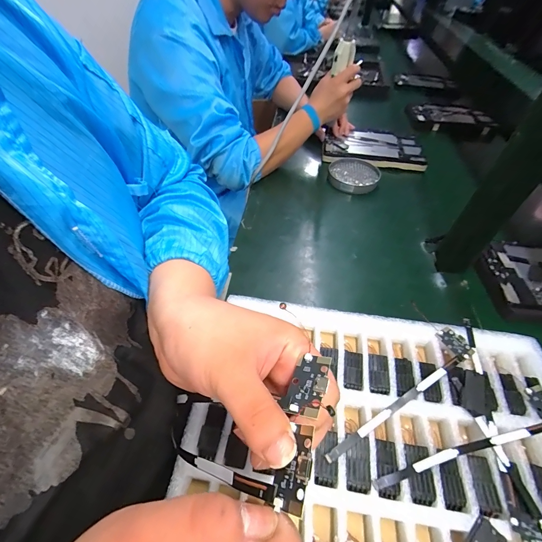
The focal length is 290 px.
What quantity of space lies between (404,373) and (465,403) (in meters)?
0.054

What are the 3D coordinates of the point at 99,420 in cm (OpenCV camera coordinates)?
(-11.7, 10.2, 19.8)

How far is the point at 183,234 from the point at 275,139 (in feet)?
1.600

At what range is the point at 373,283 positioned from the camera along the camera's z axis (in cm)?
47.8

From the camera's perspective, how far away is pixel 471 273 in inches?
19.17

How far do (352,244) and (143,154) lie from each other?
1.256ft

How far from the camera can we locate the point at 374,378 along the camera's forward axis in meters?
0.286

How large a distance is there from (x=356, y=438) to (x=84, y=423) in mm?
209

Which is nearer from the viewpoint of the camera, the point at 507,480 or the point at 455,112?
the point at 507,480

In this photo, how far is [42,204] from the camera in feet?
0.523

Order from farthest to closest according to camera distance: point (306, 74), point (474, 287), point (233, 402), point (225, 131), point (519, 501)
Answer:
point (306, 74), point (225, 131), point (474, 287), point (519, 501), point (233, 402)

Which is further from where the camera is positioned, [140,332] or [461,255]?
[461,255]

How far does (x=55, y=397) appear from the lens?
0.181 m

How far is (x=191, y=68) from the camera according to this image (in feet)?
1.761

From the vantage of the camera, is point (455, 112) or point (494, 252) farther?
point (455, 112)

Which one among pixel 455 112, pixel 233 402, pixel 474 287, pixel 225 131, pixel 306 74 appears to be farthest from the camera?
pixel 306 74

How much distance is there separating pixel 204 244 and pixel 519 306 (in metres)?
0.479

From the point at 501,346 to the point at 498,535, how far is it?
17.0 cm

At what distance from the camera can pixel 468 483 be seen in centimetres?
23.0

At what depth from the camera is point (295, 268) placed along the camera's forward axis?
49.8 cm

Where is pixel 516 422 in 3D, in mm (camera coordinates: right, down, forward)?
(220, 136, 260)

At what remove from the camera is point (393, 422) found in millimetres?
258

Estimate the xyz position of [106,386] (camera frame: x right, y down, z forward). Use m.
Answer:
(-0.110, 0.077, 0.193)
